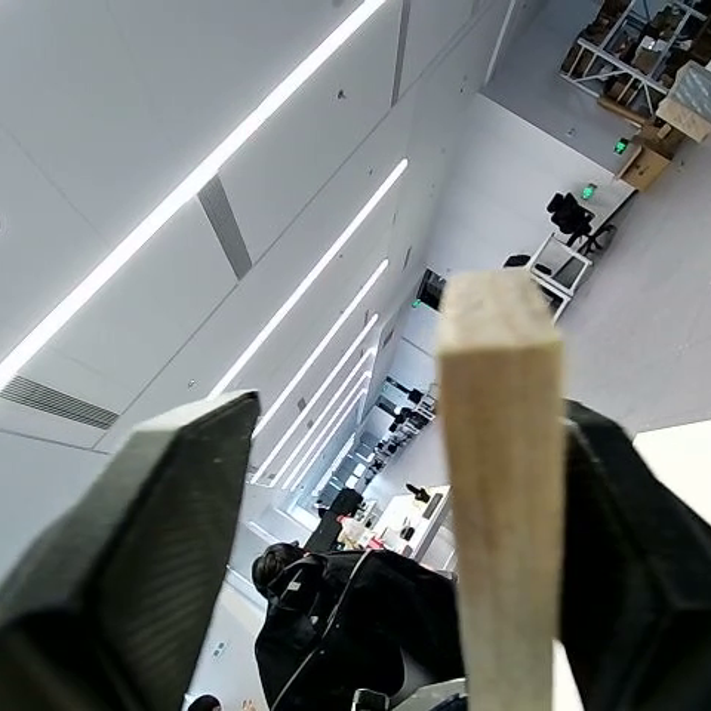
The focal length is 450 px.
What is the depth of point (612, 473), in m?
0.07
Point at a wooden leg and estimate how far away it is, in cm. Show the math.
Location: (501, 489)
Edge pixels: (450, 491), (564, 488)
Apparent span = √((564 - 450)² + (491 - 488)²) = 114 px
Actual span ≈ 1.5 cm
Distance = focal length · actual span / apparent span = 450 · 1.5 / 114 = 5.9 cm
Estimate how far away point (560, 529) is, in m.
0.07
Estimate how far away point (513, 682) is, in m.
0.08
